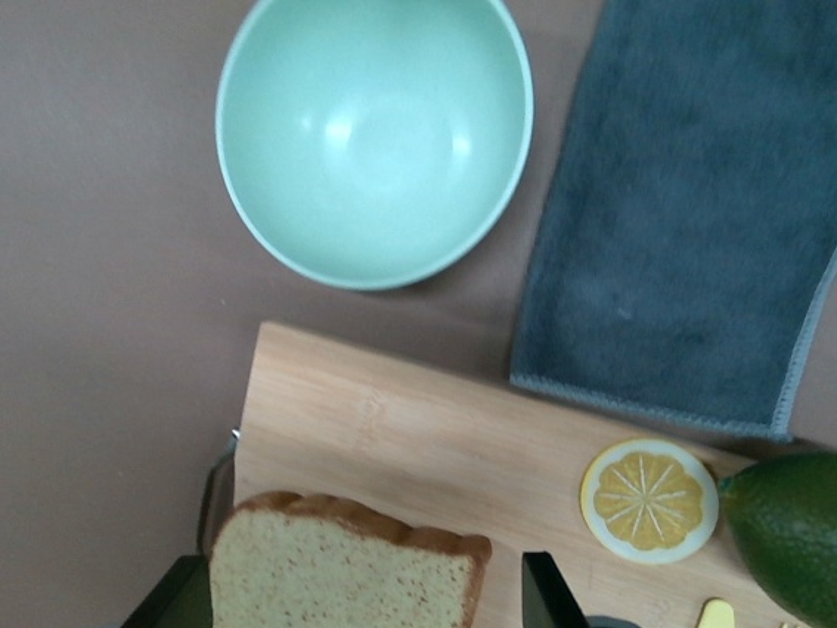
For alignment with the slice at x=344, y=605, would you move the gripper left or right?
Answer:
left
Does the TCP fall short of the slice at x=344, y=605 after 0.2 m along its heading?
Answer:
No.
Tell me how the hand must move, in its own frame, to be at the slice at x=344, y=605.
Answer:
Left: 0.019 m / down: 0.081 m / forward: 0.118 m.
